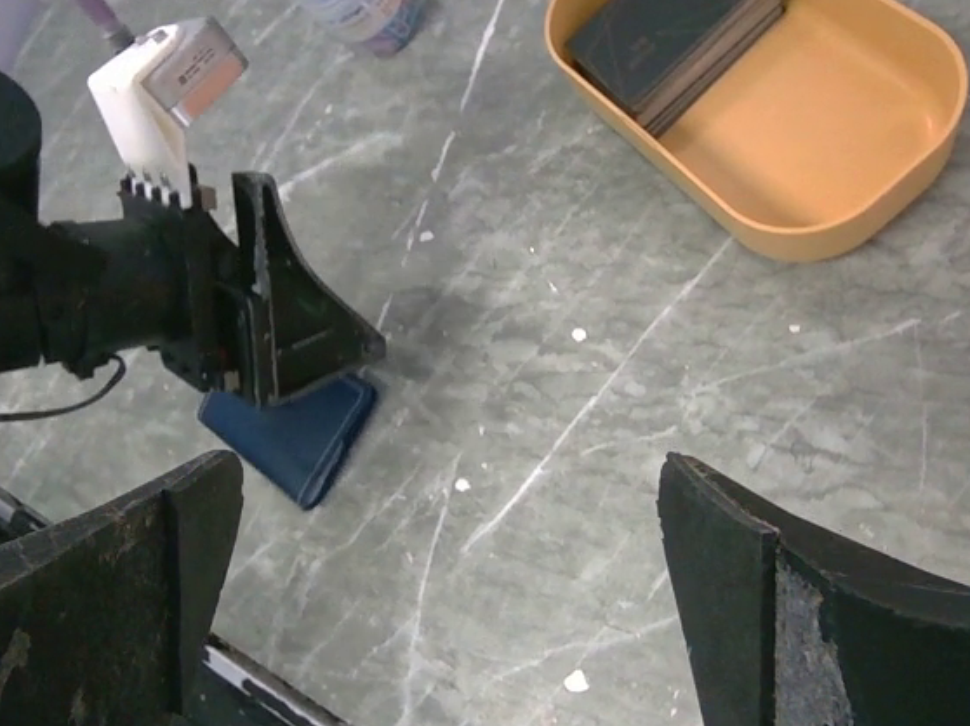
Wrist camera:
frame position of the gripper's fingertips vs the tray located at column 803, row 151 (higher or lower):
lower
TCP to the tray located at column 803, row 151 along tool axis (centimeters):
21
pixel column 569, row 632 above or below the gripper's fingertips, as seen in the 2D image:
below
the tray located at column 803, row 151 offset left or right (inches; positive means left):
-6
